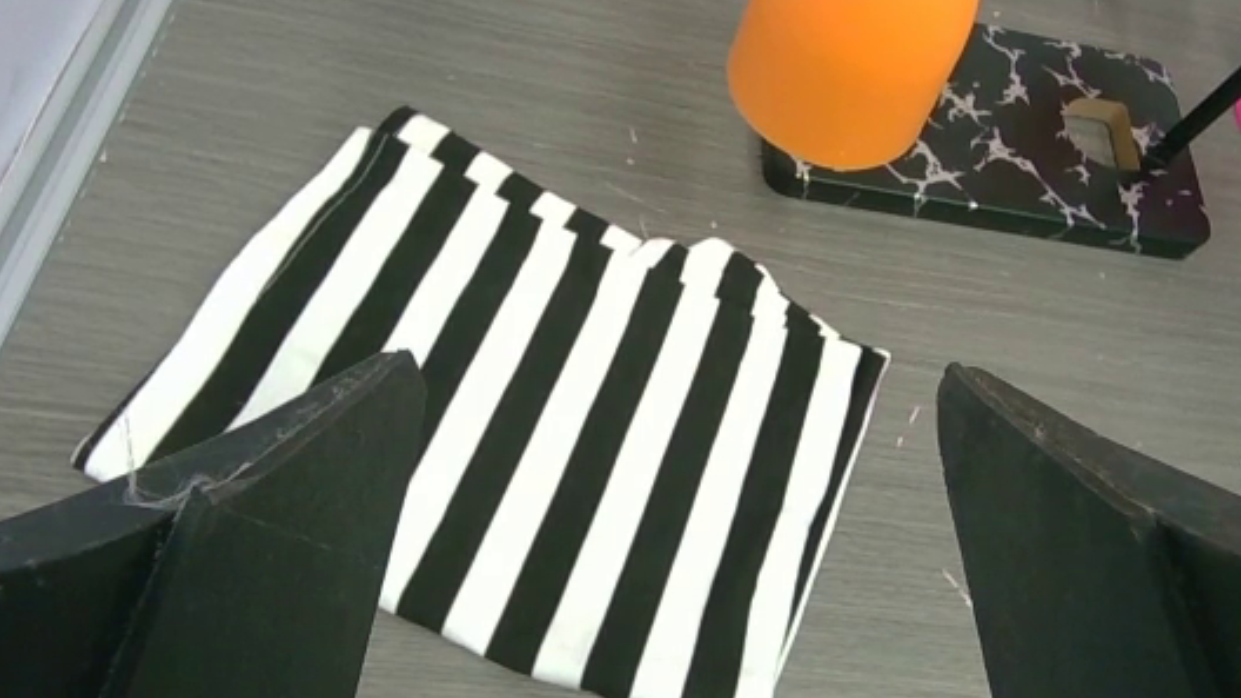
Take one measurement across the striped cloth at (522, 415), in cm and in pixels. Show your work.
Actual span ≈ 28.7 cm
Edge pixels: (214, 286), (825, 542)
Span in pixels = √((825 - 214)² + (542 - 286)²) = 662 px
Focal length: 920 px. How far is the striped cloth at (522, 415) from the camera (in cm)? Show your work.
Depth = focal length × actual span / span in pixels = 920 × 28.7 / 662 = 39.9 cm
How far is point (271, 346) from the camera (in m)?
0.390
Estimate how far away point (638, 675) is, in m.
0.351
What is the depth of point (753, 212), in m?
0.484
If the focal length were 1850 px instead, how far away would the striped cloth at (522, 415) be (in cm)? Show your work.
Depth = focal length × actual span / span in pixels = 1850 × 28.7 / 662 = 80.2 cm
